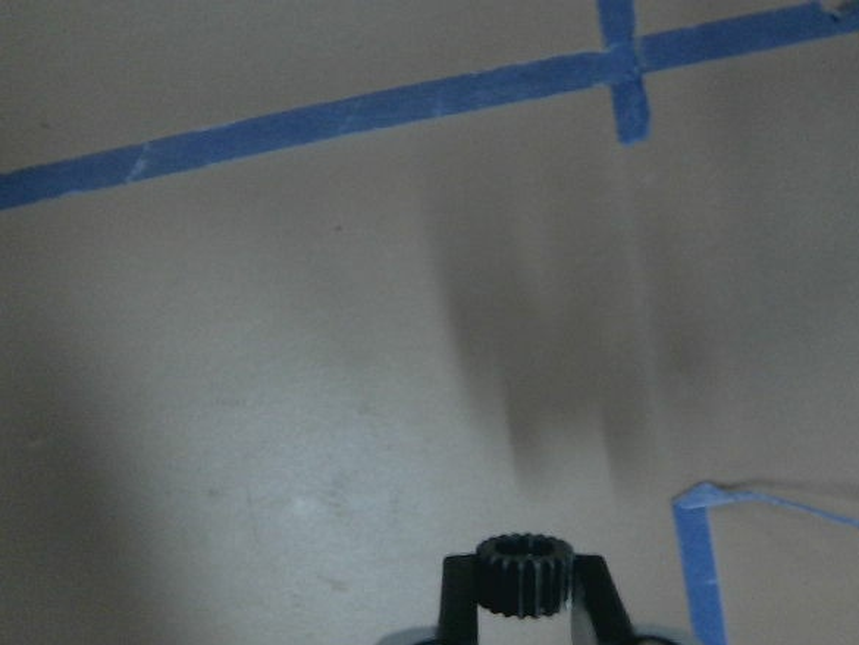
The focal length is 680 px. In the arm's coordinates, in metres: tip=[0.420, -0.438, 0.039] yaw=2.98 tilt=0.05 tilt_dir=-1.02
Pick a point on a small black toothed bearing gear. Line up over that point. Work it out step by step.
Small black toothed bearing gear: pixel (523, 569)
Where the gripper would land: (523, 598)
Gap right in the picture ≈ 0.000 m
Gap up in the picture ≈ 0.011 m
Picture right, in the arm's axes = (cos(yaw), sin(yaw)) = (cos(2.98), sin(2.98)) = (-0.987, 0.161)
Picture up, in the arm's axes = (-sin(yaw), cos(yaw)) = (-0.161, -0.987)
Move = gap right × picture right + gap up × picture up = 0.000 × (-0.987, 0.161) + 0.011 × (-0.161, -0.987) = (-0.002, -0.011) m
Goal = tip + move = (0.420, -0.438) + (-0.002, -0.011) = (0.418, -0.449) m
Distance to move = √((-0.002)² + (-0.011)²) = 0.011 m
Lined up already (within 0.02 m)? 0.011 < 0.02, so yes
